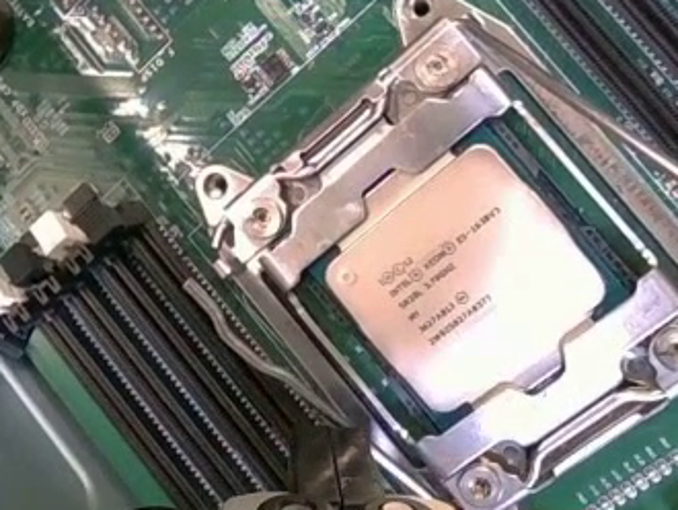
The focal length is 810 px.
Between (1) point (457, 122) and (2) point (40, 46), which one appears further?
(2) point (40, 46)

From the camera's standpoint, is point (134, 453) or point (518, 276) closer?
point (518, 276)

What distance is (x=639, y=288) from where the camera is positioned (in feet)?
0.50

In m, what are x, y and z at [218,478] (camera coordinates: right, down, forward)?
(-0.027, 0.050, 0.180)

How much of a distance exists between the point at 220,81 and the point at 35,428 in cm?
8.8

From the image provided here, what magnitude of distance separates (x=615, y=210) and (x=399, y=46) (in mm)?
53

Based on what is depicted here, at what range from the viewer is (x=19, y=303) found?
170mm

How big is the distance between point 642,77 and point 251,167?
3.07 inches

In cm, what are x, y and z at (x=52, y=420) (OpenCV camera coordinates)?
(-6.6, 3.8, 18.3)

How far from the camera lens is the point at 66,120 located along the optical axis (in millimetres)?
179

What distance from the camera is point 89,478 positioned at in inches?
7.14

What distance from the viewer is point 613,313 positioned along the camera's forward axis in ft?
0.51

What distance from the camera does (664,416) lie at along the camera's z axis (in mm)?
164

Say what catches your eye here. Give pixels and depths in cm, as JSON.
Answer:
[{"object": "cpu", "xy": [494, 274], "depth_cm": 15.9}, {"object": "metal-framed socket", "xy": [288, 194], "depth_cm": 16.8}]

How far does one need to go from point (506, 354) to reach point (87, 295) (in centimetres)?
9.1

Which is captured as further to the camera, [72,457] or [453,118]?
[72,457]

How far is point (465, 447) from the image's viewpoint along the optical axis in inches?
6.47

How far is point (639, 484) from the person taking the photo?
166 millimetres
